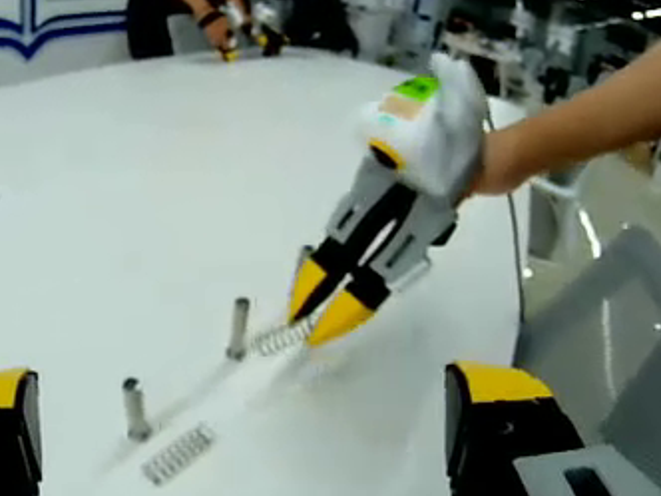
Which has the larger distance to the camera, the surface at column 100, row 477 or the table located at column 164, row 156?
The table located at column 164, row 156.
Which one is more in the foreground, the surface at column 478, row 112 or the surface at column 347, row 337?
The surface at column 478, row 112.
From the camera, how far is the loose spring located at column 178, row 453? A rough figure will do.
243 millimetres.
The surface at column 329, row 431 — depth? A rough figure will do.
289 millimetres.
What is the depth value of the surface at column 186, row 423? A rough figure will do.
266 millimetres.
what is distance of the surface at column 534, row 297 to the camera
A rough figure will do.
966 millimetres.
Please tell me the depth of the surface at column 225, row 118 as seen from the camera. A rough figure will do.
788 millimetres.
